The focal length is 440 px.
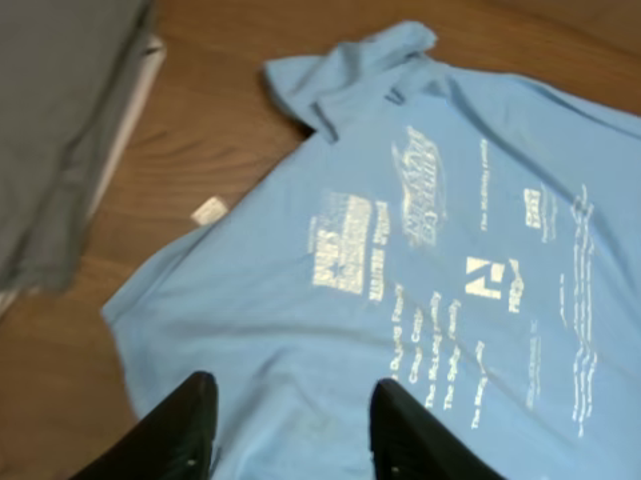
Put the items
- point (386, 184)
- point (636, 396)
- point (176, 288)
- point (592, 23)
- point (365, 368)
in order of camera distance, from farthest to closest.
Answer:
point (592, 23), point (636, 396), point (386, 184), point (365, 368), point (176, 288)

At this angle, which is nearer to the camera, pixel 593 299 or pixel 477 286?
pixel 477 286

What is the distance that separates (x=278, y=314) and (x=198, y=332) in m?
0.070

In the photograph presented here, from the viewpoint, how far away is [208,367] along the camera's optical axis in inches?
13.98

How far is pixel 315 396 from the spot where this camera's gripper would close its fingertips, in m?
0.299

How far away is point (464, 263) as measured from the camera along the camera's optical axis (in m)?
0.440

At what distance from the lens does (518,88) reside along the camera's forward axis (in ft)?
1.604

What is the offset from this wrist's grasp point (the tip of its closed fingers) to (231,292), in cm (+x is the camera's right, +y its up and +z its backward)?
(-7.0, -1.1, -27.4)

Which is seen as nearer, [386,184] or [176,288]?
[176,288]

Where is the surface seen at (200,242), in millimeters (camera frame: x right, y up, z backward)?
(-103, -2, -366)

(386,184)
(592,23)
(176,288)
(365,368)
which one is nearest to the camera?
(176,288)

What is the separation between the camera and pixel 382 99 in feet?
1.428

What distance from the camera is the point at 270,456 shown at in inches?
14.09

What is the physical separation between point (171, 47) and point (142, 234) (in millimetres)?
172

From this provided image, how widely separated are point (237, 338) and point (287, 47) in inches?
10.92

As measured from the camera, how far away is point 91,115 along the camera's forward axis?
295 mm

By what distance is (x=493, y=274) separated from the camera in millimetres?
448

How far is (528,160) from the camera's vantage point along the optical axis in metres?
0.477

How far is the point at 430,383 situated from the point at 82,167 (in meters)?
0.349

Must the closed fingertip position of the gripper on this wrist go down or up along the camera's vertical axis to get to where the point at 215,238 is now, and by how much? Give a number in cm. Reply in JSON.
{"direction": "up", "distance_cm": 3.6}

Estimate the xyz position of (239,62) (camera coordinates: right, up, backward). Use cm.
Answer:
(-7.6, 16.6, -40.1)

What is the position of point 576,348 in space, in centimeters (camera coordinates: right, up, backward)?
(26.6, -11.4, -46.4)

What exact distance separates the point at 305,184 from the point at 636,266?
1.285 ft

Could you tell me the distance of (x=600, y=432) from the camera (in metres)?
0.458

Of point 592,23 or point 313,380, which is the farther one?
point 592,23

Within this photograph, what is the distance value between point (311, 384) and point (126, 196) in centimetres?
22.6

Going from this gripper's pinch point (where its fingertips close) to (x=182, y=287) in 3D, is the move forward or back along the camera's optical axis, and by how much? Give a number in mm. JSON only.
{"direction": "forward", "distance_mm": 263}
